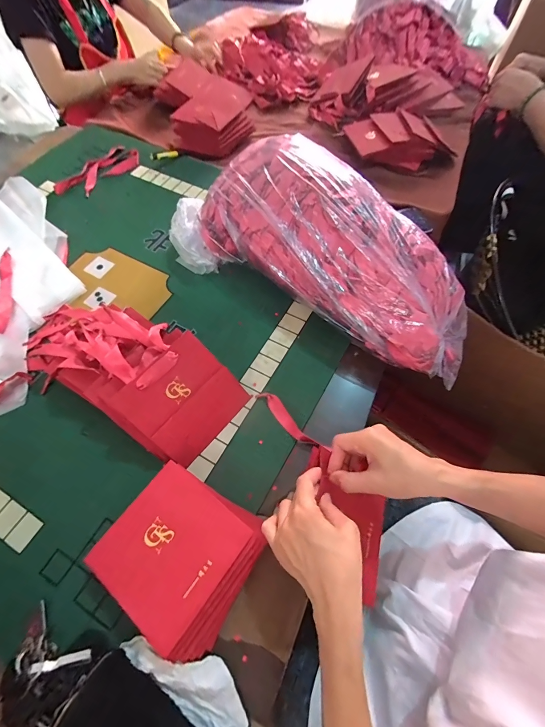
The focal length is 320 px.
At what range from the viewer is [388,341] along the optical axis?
1.522 ft

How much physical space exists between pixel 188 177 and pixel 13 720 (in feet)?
2.97

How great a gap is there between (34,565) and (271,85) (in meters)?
1.22

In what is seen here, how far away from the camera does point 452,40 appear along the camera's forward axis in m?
0.93

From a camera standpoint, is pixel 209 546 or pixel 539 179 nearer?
pixel 209 546

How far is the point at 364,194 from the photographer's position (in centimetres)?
51.2

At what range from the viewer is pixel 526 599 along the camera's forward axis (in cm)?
30.3

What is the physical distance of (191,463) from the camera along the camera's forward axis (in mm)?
448

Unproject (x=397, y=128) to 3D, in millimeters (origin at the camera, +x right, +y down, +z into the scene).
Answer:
(288, -542, 747)

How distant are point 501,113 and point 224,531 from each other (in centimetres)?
114.0

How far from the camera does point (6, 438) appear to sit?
47.3 cm

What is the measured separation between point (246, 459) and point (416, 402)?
0.56 m

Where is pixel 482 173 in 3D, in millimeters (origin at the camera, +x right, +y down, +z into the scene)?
(583, -525, 898)

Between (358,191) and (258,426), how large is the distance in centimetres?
39.7

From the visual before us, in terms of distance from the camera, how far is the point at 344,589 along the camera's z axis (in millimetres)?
284

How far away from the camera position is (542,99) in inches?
28.41

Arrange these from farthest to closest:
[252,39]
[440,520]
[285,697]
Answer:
[252,39] → [440,520] → [285,697]

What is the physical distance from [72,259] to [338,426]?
1.966 feet

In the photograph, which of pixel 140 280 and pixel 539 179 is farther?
pixel 539 179

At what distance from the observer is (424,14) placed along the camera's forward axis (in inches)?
36.05

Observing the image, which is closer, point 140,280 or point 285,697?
point 285,697

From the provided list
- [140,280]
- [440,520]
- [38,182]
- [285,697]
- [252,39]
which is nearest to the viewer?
[285,697]

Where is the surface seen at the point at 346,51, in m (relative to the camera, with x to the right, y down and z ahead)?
(0.230, -0.968, 1.007)
